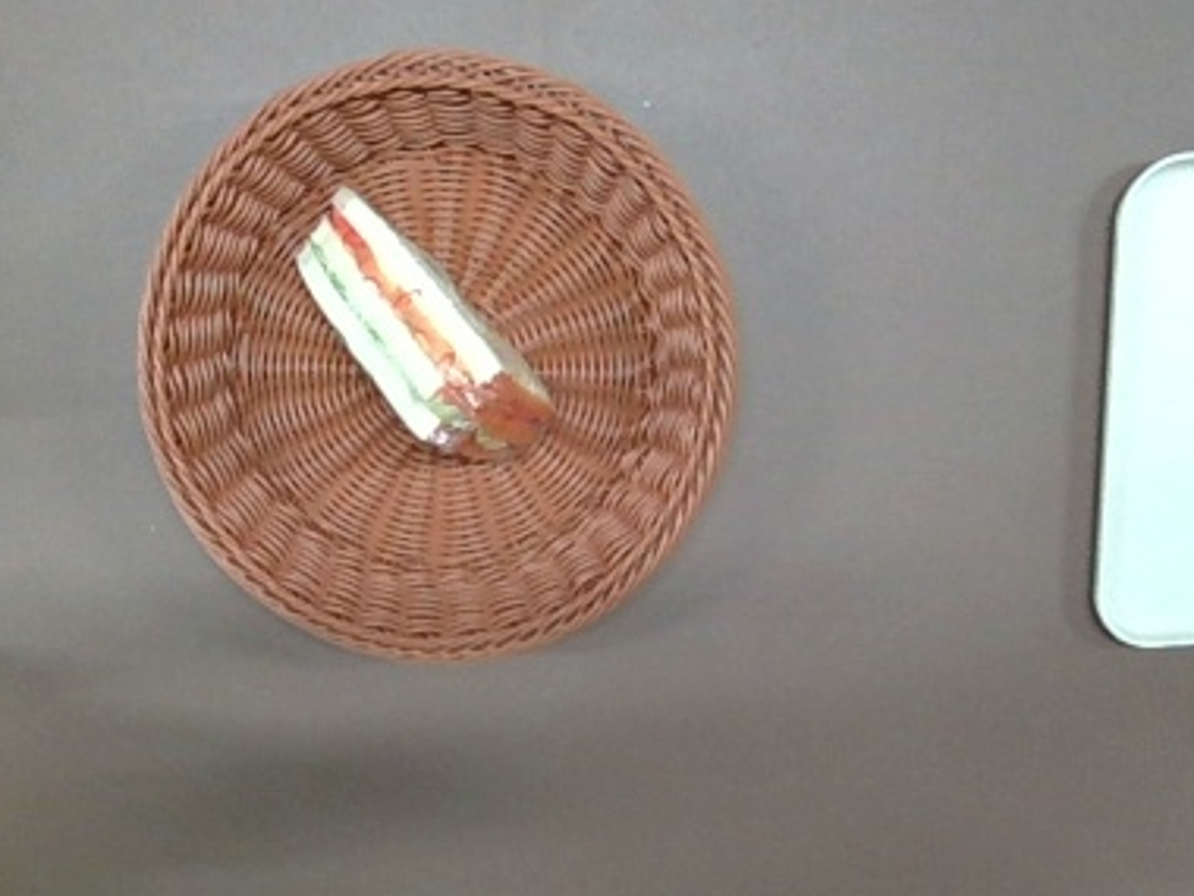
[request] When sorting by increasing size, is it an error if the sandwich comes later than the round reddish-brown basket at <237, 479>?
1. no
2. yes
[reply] 2. yes
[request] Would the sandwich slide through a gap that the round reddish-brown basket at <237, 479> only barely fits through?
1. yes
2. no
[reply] 1. yes
